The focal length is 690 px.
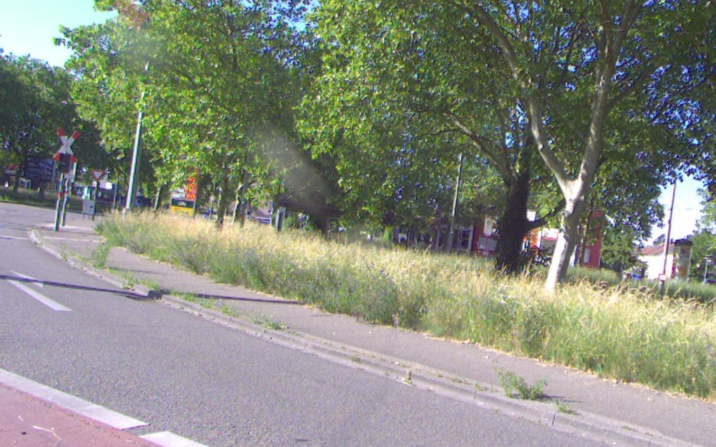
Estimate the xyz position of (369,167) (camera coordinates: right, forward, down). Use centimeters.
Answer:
(55, 3031, -234)

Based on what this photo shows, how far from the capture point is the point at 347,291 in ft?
41.4

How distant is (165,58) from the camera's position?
25033 millimetres

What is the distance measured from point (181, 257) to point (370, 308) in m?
7.26

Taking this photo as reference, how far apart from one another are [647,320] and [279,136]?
1719 centimetres

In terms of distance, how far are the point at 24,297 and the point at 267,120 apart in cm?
1490

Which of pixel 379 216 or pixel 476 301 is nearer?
pixel 476 301

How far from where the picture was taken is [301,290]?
44.5 ft

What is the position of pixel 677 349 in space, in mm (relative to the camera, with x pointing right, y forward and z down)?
(4255, 8673, 1609)

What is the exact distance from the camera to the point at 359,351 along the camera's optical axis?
9.32m

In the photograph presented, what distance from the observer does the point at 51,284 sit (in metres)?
13.6

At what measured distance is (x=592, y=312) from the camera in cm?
1047

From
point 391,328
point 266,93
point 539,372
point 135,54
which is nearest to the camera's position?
point 539,372

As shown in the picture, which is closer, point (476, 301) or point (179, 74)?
point (476, 301)

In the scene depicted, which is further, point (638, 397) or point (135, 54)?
point (135, 54)

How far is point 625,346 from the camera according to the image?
28.5 ft

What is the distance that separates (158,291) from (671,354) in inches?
373

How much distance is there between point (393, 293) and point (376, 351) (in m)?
2.79

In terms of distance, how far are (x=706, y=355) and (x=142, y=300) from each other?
962cm

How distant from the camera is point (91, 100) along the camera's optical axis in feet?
143

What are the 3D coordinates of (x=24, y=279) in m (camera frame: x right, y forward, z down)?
(-6.16, 13.68, 1.04)

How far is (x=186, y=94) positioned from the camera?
27.1m

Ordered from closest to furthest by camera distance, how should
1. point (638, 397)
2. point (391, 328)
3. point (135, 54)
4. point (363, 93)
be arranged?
point (638, 397) < point (391, 328) < point (363, 93) < point (135, 54)
